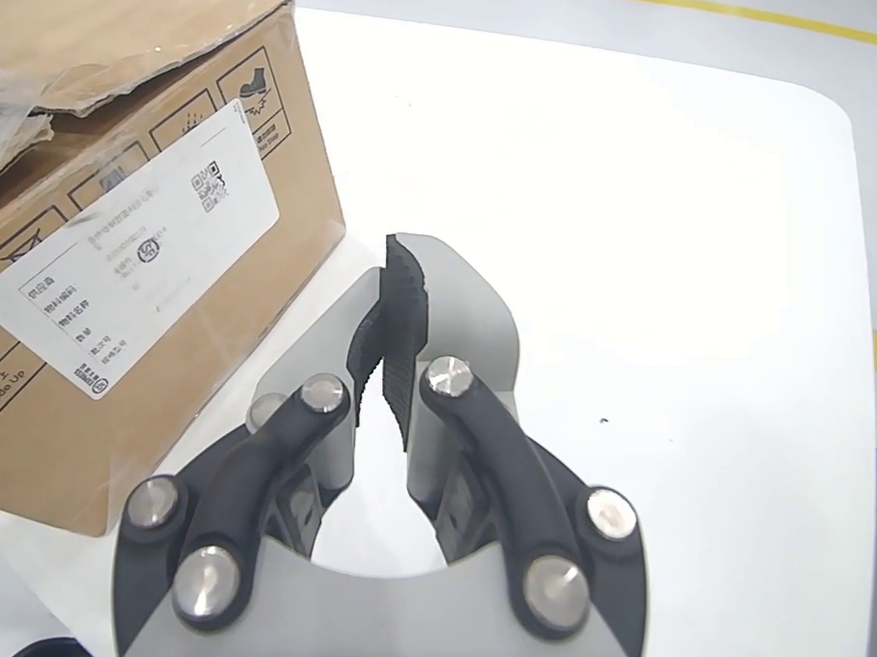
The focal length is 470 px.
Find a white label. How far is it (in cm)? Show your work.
Pixel: (128, 262)
Edges: (32, 349), (265, 173)
Size in pixels = sqrt((265 - 32)^2 + (349 - 173)^2) = 292 px
True size ≈ 12.7 cm
Depth = focal length * true size / size in pixels = 470 * 12.7 / 292 = 20.4 cm
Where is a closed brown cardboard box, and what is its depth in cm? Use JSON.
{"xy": [15, 204], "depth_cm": 14.9}
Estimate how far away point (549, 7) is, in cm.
182.7
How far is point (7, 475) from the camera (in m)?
0.176
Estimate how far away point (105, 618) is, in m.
0.211
